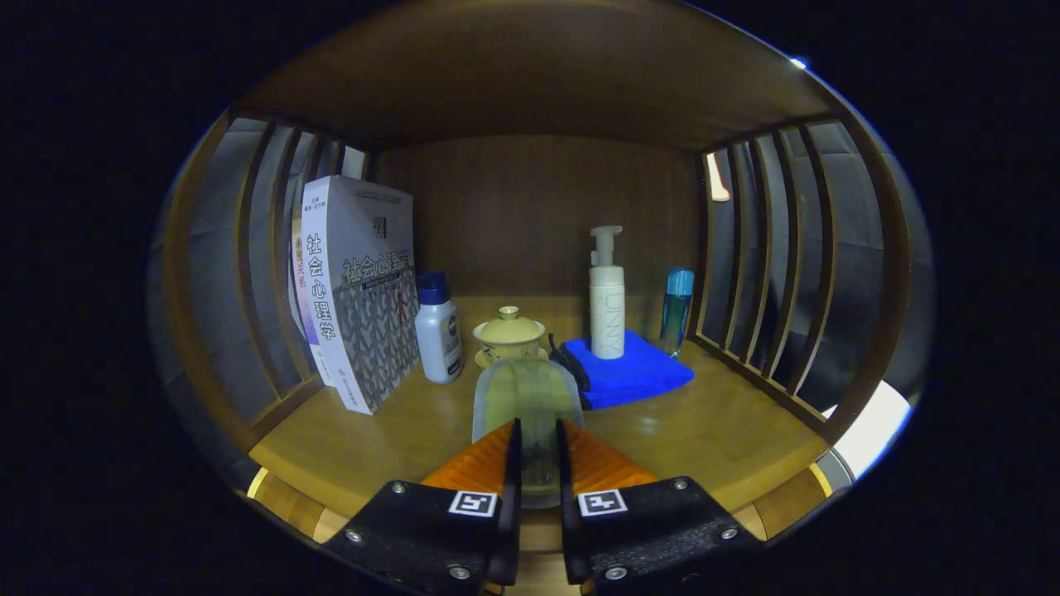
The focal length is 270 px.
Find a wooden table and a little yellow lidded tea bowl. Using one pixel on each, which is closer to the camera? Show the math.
Wooden table: pixel (720, 430), depth ≈ 18.4 cm
Little yellow lidded tea bowl: pixel (508, 331), depth ≈ 28.7 cm
Compare the depths: 18.4 < 28.7
Answer: wooden table
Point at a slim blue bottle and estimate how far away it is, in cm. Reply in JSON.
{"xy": [676, 310], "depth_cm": 30.5}
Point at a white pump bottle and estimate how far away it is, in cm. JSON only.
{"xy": [607, 298], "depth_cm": 30.9}
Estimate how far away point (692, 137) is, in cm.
26.1
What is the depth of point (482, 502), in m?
0.06
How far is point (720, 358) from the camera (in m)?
0.32
